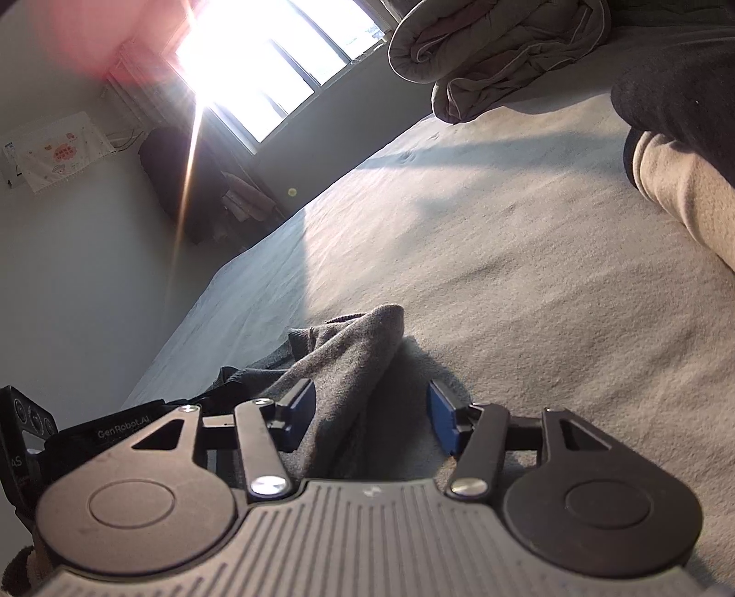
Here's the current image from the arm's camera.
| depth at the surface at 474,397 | 13.9cm |
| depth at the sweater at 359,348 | 15.9cm |
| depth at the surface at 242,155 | 226.6cm |
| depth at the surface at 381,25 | 164.7cm |
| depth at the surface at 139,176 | 205.7cm |
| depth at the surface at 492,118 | 46.4cm |
